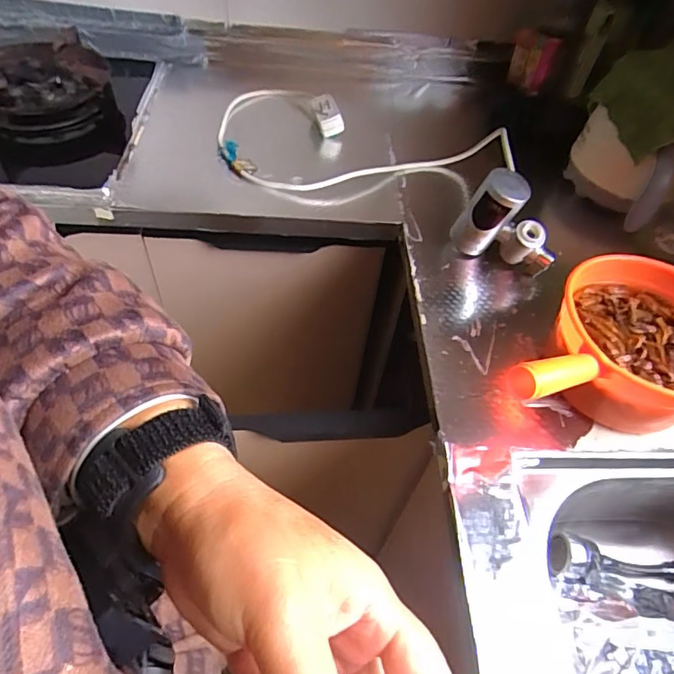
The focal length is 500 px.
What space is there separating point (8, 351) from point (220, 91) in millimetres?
1013

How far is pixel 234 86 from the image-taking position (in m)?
1.063

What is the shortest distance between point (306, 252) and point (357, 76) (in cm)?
47.1

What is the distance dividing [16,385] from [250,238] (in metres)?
0.618

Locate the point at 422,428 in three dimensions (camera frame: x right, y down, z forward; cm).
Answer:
(10.7, 11.4, 63.0)

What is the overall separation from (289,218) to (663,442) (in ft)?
1.817

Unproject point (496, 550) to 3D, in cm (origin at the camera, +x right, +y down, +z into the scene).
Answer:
(14.9, 20.0, 47.2)

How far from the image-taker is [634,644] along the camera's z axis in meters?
0.528

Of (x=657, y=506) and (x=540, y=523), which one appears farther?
(x=657, y=506)

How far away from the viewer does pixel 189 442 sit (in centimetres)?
19.8

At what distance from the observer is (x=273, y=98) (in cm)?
97.0

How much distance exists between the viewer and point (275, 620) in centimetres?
14.9

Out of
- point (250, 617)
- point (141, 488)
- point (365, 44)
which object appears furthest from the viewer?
point (365, 44)

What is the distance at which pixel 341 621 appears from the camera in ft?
0.568

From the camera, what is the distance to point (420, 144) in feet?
3.715

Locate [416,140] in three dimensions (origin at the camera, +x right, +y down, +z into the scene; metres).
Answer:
(0.178, -0.441, 1.128)

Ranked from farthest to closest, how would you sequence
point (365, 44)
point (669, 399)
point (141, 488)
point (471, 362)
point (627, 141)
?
point (365, 44), point (627, 141), point (471, 362), point (669, 399), point (141, 488)

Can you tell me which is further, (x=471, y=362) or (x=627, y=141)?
(x=627, y=141)

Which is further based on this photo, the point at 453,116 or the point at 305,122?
the point at 453,116

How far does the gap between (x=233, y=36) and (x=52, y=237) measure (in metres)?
0.938

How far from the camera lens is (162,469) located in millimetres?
189

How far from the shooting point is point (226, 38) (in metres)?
1.005

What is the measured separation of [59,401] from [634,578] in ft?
2.263
